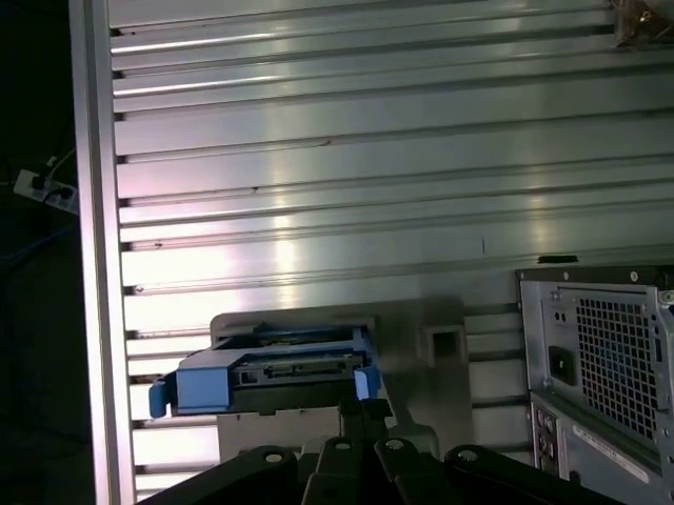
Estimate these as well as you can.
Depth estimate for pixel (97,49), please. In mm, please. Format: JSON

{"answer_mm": 382}

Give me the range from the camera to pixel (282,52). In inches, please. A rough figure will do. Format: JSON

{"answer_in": 15}

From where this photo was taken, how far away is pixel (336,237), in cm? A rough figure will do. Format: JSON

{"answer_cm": 37}

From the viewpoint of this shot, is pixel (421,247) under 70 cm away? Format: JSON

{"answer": true}

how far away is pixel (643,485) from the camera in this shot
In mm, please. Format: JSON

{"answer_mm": 211}

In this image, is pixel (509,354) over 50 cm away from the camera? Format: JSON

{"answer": false}

